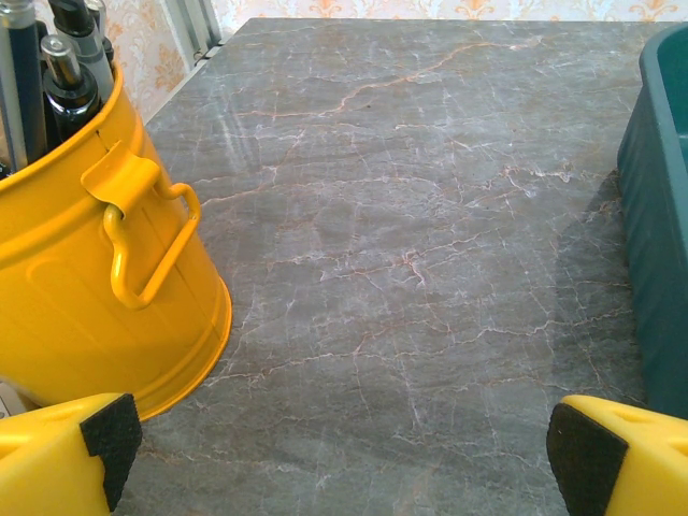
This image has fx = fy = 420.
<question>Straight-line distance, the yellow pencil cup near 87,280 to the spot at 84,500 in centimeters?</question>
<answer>6.1</answer>
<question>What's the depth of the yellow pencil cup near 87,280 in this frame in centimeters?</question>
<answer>11.6</answer>
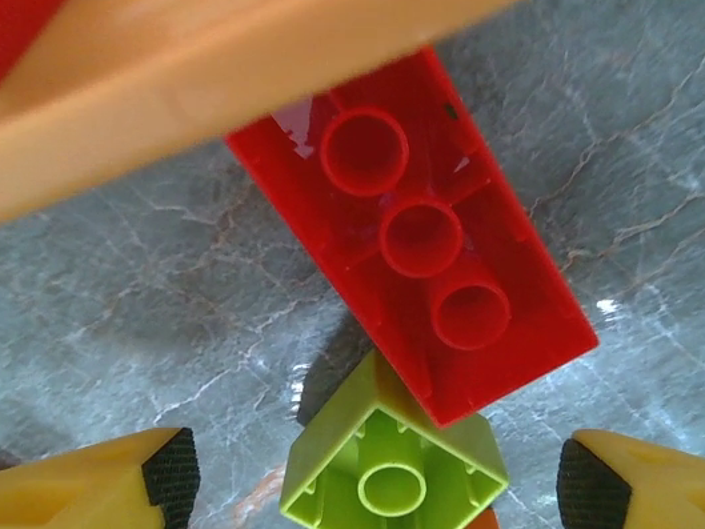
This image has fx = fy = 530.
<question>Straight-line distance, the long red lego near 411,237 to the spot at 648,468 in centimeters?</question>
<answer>4.8</answer>
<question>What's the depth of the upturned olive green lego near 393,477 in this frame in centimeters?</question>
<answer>10.2</answer>
